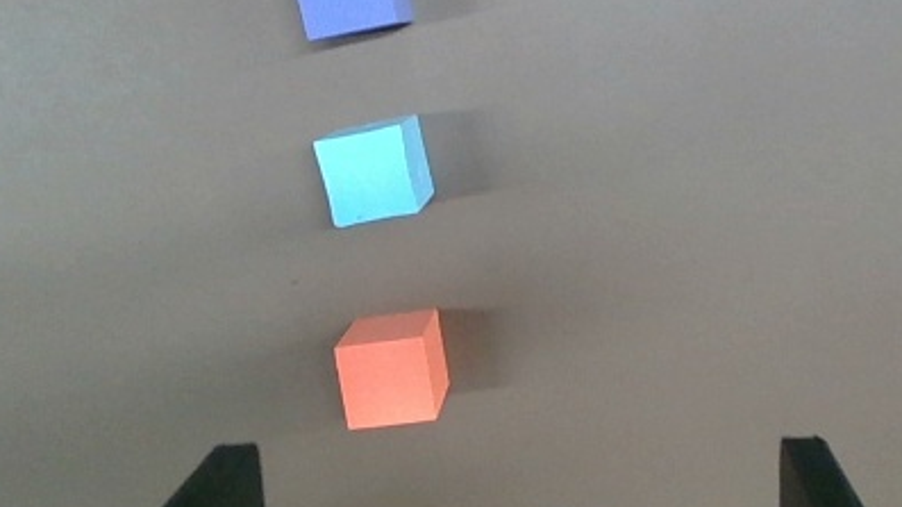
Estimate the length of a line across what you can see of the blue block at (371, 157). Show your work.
Actual size ≈ 6.1 cm
Opposite edges: (364, 125), (384, 216)
Size in pixels = √((384 − 364)² + (216 − 125)²) = 93 px
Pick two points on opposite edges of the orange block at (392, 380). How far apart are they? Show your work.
Actual size ≈ 7.7 cm
Opposite edges: (385, 314), (398, 423)
Size in pixels = √((398 − 385)² + (423 − 314)²) = 110 px
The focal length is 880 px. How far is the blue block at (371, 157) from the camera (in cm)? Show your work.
Distance from the camera = focal length × actual size ÷ size in pixels = 880 × 6.1 ÷ 93 = 57.7 cm
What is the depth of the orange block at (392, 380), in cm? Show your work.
Distance from the camera = focal length × actual size ÷ size in pixels = 880 × 7.7 ÷ 110 = 61.6 cm
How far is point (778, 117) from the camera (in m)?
0.63
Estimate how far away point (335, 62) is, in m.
0.63
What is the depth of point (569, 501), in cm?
67.7
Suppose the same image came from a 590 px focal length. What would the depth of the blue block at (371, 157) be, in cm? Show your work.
Distance from the camera = focal length × actual size ÷ size in pixels = 590 × 6.1 ÷ 93 = 38.7 cm
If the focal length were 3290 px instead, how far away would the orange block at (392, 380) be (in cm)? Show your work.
Distance from the camera = focal length × actual size ÷ size in pixels = 3290 × 7.7 ÷ 110 = 230.3 cm
